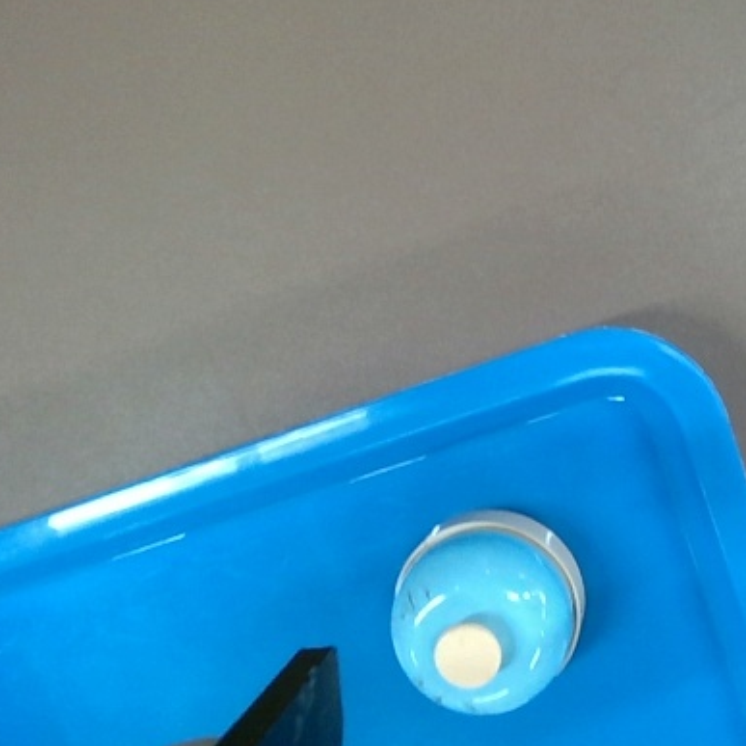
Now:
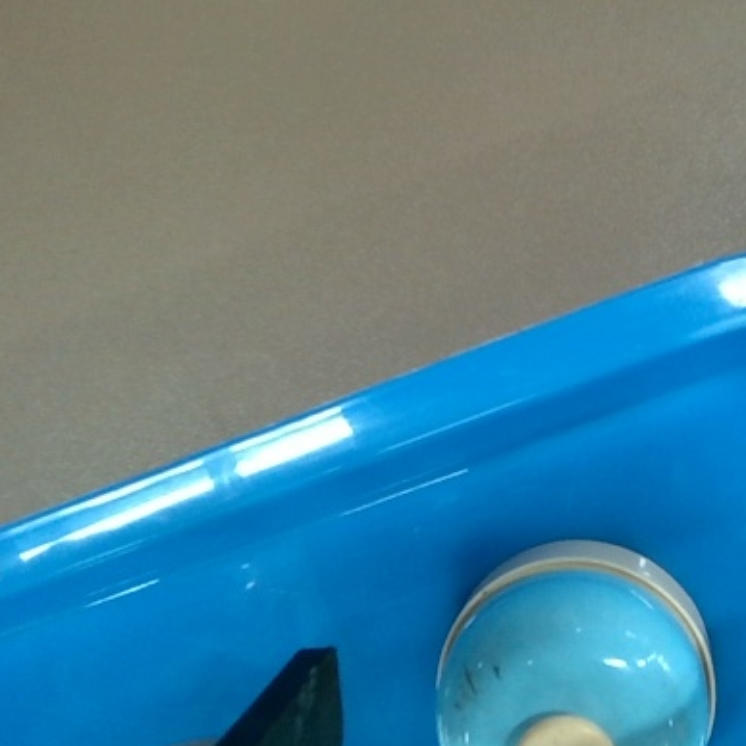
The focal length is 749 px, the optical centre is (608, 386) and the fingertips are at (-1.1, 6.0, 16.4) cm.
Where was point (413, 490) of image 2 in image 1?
[386, 470]
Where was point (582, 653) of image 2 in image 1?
[487, 587]
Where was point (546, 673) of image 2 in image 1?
[462, 598]
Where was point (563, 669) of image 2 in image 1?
[474, 596]
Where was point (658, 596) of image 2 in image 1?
[543, 551]
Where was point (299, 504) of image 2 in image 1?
[303, 480]
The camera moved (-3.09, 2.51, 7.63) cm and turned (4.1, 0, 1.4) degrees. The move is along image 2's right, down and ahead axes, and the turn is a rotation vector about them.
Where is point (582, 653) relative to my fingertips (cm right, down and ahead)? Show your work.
In image 1: (487, 587)
Lens distortion: small
With the camera's turn undone = (487, 587) rotated by (-4.1, 0, -1.4) degrees = (490, 649)
Parallax in x = 490 - 582 = -92 px
Pixels from centre = 490 - 608 = -118 px
Depth = (focal length * move right - pixels from centre * move ahead) / parallax = (749 * (-3.09) - (-118) * 7.63) / (-92) = (-2314.41 - (-900.34)) / (-92) = -1414.07 / (-92) = 15.4 cm
Right of the camera = (x - centre x) * depth / focal length = (582 - 608) * 15.4 / 749 = -0.5 cm
Down from the camera = (y - centre y) * depth / focal length = (653 - 386) * 15.4 / 749 = 5.5 cm
Offset = (right, down, depth) - fingertips = (-0.5, 5.5, 15.4) - (-1.1, 6.0, 16.4) = (0.6, -0.5, -1.0) cm
Between the fingers? yes
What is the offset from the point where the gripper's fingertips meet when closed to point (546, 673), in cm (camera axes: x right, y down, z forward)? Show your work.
In image 1: (462, 598)
Lens distortion: small
With the camera's turn undone = (462, 598) rotated by (-4.1, 0, -1.4) degrees = (465, 661)
Parallax in x = 465 - 546 = -81 px
Pixels from centre = 465 - 608 = -143 px
Depth = (focal length * move right - pixels from centre * move ahead) / parallax = (749 * (-3.09) - (-143) * 7.63) / (-81) = (-2314.41 - (-1091.09)) / (-81) = -1223.32 / (-81) = 15.1 cm
Right of the camera = (x - centre x) * depth / focal length = (546 - 608) * 15.1 / 749 = -1.2 cm
Down from the camera = (y - centre y) * depth / focal length = (673 - 386) * 15.1 / 749 = 5.8 cm
Offset = (right, down, depth) - fingertips = (-1.2, 5.8, 15.1) - (-1.1, 6.0, 16.4) = (-0.1, -0.2, -1.3) cm
Between the fingers? yes
